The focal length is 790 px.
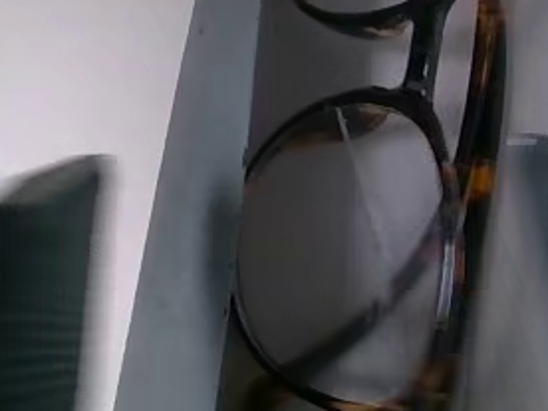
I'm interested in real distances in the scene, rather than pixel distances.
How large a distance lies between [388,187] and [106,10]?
7.2 centimetres

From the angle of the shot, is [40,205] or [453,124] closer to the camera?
[40,205]

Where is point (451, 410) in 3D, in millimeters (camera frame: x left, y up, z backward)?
(-32, -36, -144)

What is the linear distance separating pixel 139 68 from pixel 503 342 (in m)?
0.09

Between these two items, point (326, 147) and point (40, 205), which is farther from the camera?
point (326, 147)

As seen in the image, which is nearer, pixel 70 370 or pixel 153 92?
pixel 70 370

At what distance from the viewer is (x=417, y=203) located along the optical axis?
0.522ft

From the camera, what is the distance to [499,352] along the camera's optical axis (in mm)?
142

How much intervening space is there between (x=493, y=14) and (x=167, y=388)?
105 millimetres

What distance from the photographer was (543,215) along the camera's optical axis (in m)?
0.10

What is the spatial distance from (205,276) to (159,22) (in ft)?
0.23

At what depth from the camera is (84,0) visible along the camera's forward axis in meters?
0.17

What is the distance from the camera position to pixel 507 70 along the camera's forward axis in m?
0.16

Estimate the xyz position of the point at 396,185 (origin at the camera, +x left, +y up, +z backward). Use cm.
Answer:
(-2.5, 0.4, -16.0)

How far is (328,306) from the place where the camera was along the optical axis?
156 millimetres

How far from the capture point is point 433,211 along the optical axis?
0.16m

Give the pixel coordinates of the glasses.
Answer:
(394, 193)

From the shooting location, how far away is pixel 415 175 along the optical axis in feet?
0.53
